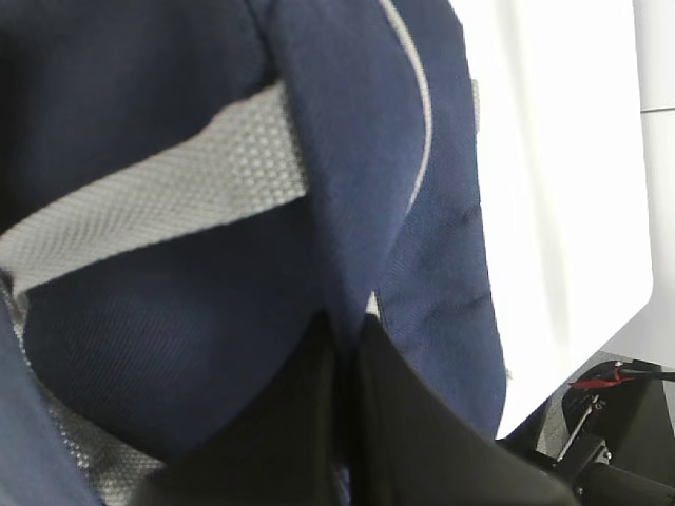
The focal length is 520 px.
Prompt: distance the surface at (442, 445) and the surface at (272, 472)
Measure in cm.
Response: About 2.3 centimeters

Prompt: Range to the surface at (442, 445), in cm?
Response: About 6.8 centimeters

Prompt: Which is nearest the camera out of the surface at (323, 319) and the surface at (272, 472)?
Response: The surface at (272, 472)

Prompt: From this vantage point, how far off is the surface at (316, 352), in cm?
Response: About 9.6 centimeters

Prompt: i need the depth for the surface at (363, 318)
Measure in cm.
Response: About 11.0 centimeters

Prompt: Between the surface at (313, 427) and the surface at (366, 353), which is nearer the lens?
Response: The surface at (313, 427)

